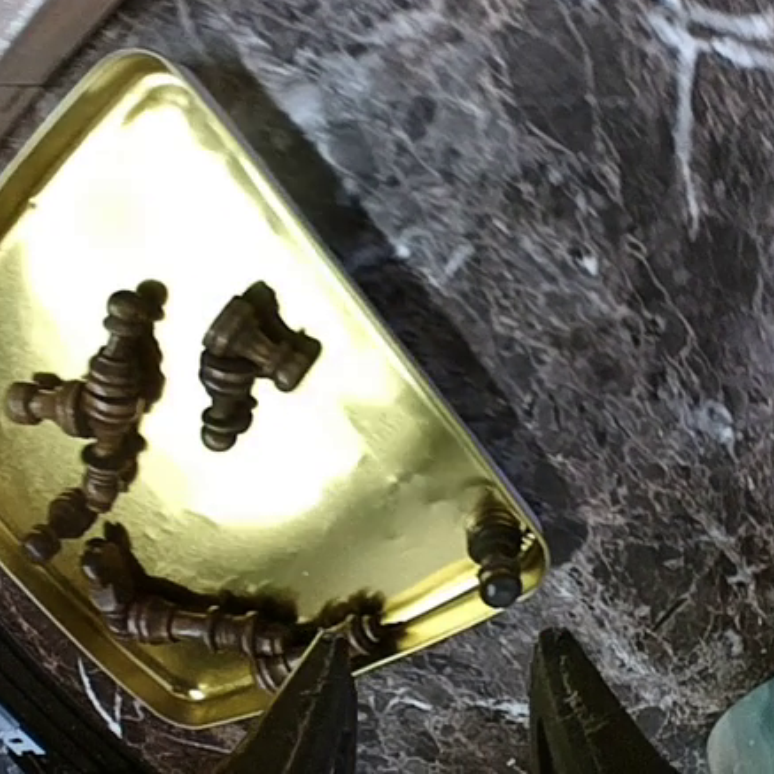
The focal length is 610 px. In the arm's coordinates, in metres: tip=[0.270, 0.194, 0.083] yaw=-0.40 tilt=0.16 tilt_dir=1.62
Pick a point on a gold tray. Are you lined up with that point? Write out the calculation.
Gold tray: at (353, 489)
Where the gripper would land: (460, 471)
Gap right in the picture: about -0.030 m
Gap up in the picture: about -0.007 m
Picture right, in the arm's axes = (cos(yaw), sin(yaw)) = (cos(-0.40), sin(-0.40)) = (0.921, -0.389)
Picture up, in the arm's axes = (-sin(yaw), cos(yaw)) = (0.389, 0.921)
Move = gap right * picture right + gap up * picture up = -0.030 * (0.921, -0.389) + (-0.007) * (0.389, 0.921) = (-0.030, 0.005) m
Target = tip + move = (0.270, 0.194) + (-0.030, 0.005) = (0.240, 0.199) m
Distance to move = sqrt((-0.030)^2 + 0.005^2) = 0.030 m
Lined up (within 0.02 m)? 0.030 >= 0.02, so no
